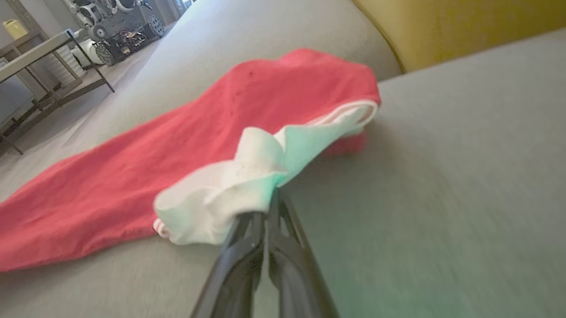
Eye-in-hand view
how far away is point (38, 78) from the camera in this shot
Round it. 100 in
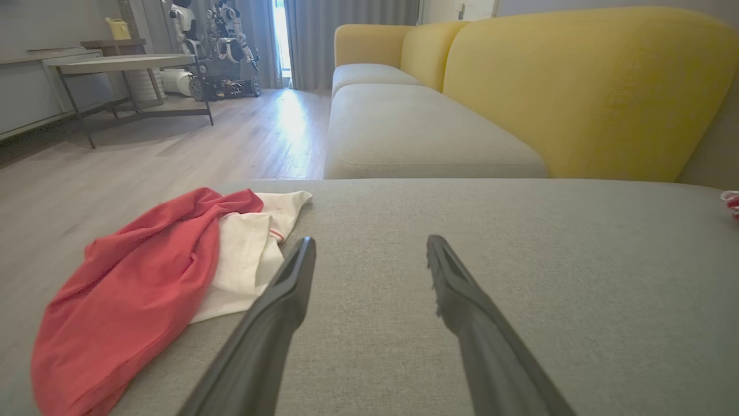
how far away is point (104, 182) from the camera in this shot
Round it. 50 in
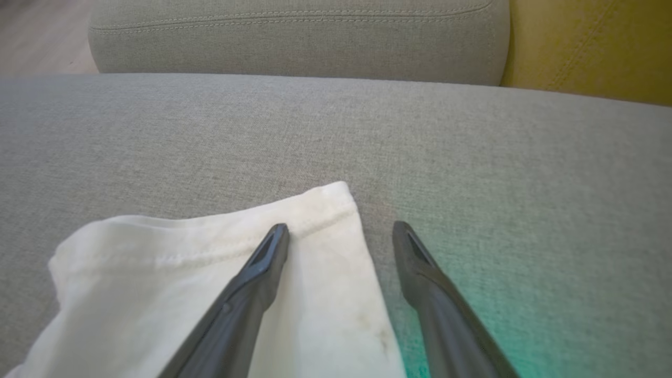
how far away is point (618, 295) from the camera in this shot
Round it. 3 in
